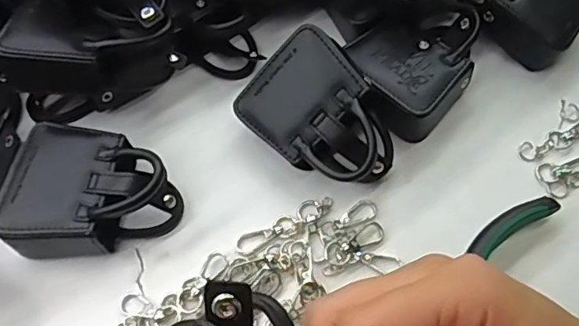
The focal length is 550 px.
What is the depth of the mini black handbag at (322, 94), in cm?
34.6
